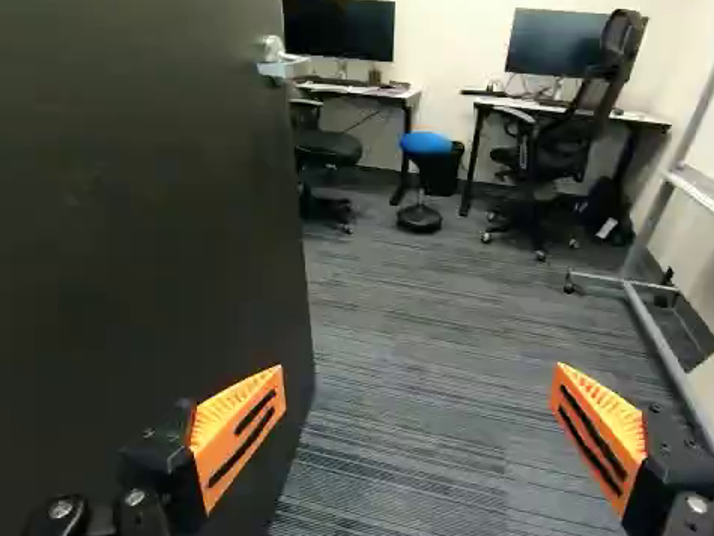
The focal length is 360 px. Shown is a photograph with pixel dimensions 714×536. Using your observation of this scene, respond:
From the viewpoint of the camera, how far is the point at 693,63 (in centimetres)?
193.1

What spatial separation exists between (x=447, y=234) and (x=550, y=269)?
0.719 m

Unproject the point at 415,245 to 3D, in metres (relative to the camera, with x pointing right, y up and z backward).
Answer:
(0.383, 0.146, -2.288)

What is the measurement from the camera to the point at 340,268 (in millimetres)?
2042

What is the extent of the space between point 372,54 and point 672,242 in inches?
94.25

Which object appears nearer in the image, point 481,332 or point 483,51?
point 481,332

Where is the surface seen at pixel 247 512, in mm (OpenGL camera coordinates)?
(-231, -520, -756)

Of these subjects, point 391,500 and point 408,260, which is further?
point 408,260

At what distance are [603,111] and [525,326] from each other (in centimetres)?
121.9

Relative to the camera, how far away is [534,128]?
6.192 feet

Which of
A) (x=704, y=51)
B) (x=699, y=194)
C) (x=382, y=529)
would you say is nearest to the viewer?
(x=382, y=529)

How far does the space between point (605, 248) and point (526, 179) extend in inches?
31.70

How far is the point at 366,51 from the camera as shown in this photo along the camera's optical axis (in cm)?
277.0

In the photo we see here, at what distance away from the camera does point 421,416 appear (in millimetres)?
1180

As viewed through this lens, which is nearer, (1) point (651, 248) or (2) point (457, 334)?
(2) point (457, 334)

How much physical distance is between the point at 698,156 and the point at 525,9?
156.3cm

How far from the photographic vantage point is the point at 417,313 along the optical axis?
167.7cm

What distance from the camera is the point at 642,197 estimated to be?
2.241 m

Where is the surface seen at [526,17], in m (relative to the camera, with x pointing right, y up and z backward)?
(1.093, 1.614, -2.257)

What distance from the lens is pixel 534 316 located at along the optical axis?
1.636m

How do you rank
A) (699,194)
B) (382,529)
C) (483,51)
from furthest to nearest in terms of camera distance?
(483,51) > (699,194) > (382,529)

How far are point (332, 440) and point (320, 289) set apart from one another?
867mm

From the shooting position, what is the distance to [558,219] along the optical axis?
2688 millimetres
